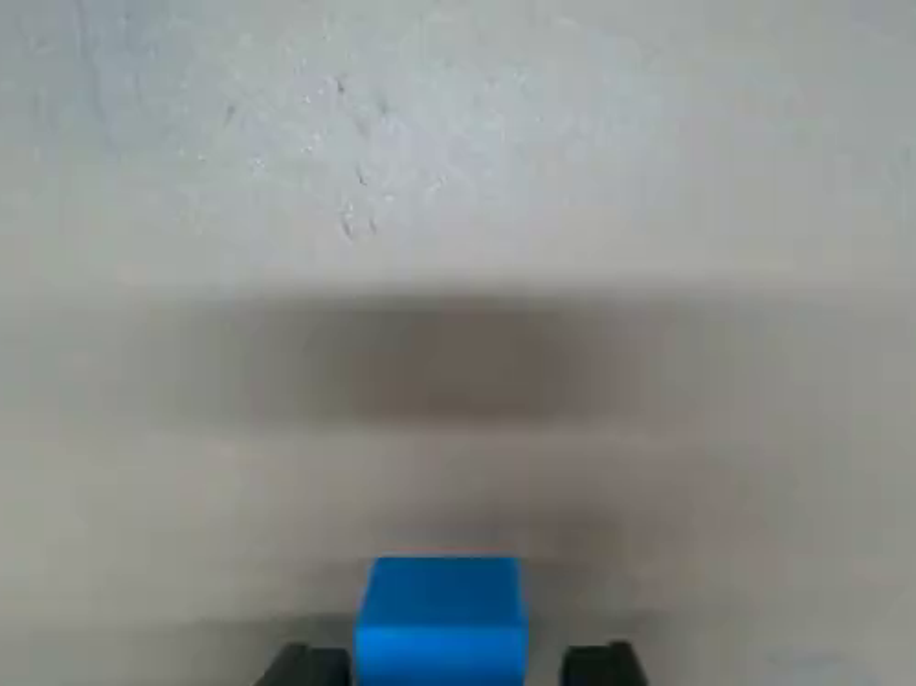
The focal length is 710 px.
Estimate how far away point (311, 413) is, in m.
0.161
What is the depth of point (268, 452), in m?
0.163
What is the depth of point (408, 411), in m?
0.162
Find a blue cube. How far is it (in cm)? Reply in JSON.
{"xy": [439, 659], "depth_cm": 14.0}
